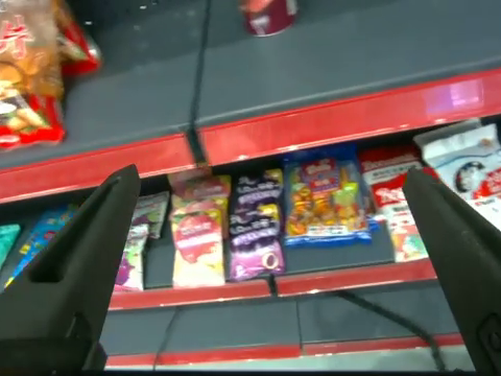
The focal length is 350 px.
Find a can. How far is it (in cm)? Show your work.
Location: (270, 20)
Edges: (244, 18), (294, 18)
Apparent size = 294 - 244 = 50 px
Actual size ≈ 6.0 cm
Depth = focal length · actual size / apparent size = 350 · 6.0 / 50 = 42.0 cm
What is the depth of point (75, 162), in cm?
38.1
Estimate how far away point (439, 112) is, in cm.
31.1
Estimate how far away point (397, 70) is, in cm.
31.8
